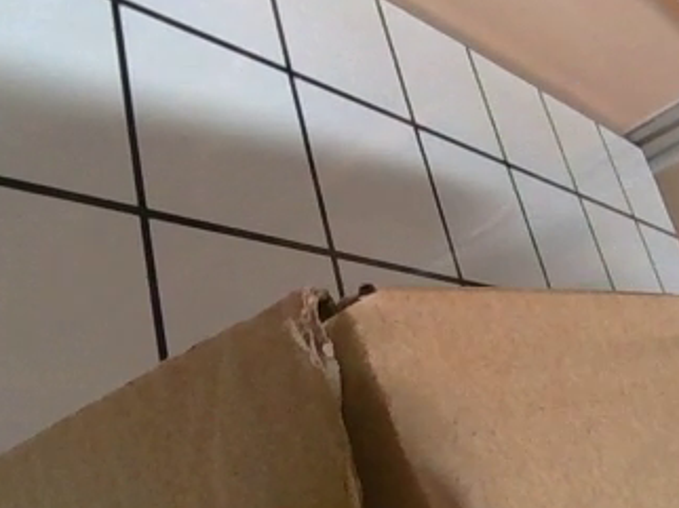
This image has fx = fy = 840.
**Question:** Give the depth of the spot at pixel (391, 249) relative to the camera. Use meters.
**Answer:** Around 0.409 m.

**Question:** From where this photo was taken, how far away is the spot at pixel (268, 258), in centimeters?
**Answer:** I'd estimate 34.1 cm.

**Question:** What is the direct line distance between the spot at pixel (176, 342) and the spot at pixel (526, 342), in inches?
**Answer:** About 7.1 in.

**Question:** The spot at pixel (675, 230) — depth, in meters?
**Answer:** Estimated at 0.840 m.

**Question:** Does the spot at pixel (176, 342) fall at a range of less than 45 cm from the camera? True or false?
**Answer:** True.

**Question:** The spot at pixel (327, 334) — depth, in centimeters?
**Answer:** 10.3 cm from the camera.

